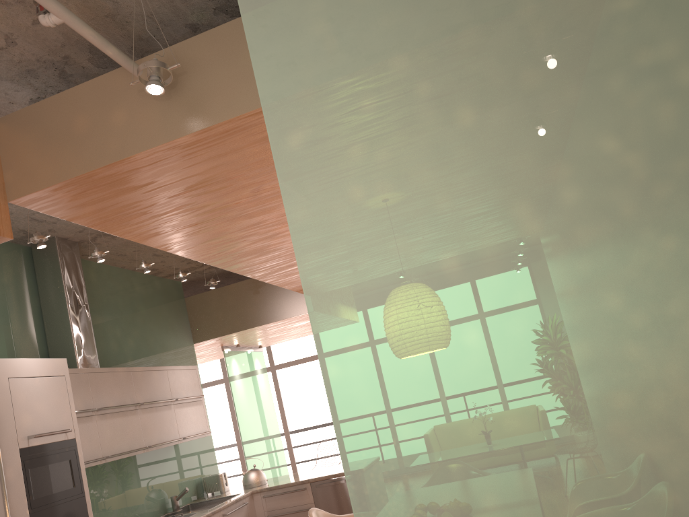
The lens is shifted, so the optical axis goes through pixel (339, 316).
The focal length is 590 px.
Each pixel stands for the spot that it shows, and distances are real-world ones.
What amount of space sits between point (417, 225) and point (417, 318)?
0.17 m

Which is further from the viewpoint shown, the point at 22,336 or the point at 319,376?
the point at 319,376

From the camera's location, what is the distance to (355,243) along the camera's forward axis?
1113 millimetres

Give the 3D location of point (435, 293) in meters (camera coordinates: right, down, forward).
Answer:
(0.17, -0.04, 1.07)

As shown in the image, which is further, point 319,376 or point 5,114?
point 319,376

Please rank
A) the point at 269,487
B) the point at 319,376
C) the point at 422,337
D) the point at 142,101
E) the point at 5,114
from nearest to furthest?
the point at 422,337 < the point at 142,101 < the point at 5,114 < the point at 269,487 < the point at 319,376

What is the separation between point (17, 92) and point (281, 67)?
232 cm

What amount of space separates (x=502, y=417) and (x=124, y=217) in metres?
2.66

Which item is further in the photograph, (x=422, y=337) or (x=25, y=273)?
(x=25, y=273)

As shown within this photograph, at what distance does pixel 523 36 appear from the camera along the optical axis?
1.05 metres

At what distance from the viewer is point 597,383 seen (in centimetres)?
98

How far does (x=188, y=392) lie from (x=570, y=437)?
17.7 ft

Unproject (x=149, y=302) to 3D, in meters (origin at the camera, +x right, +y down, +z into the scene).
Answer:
(-2.07, -0.15, 6.42)

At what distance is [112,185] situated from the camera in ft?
8.99

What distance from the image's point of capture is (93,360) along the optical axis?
16.0ft

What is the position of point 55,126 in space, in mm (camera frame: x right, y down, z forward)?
(-1256, -838, 2621)

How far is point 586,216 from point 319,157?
0.50 meters

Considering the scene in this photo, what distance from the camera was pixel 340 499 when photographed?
18.9 feet

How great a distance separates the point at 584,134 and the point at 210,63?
6.06 ft

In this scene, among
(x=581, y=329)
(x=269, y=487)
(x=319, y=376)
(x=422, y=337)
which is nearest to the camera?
(x=581, y=329)

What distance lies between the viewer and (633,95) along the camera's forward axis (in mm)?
998

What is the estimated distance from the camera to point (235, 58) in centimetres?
240

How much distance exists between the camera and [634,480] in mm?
960
